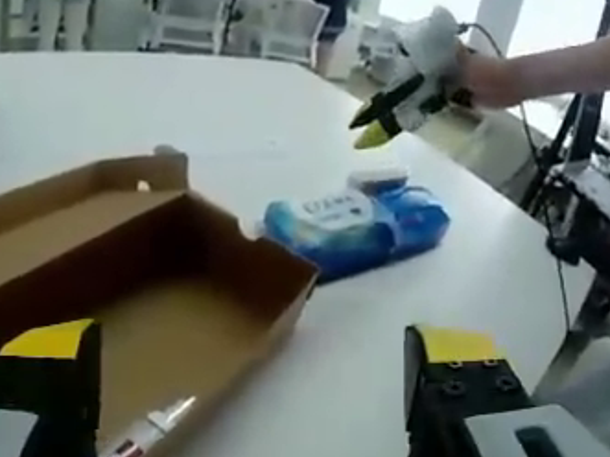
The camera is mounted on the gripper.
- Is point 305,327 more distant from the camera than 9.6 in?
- Yes
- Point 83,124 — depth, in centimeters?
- The camera is 57.6 cm from point 83,124.
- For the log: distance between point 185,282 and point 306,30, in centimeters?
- I'd say 292.9 cm.
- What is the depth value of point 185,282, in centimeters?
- 39.0 cm from the camera.
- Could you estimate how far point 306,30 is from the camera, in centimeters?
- Depth: 282.6 cm.
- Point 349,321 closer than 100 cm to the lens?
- Yes
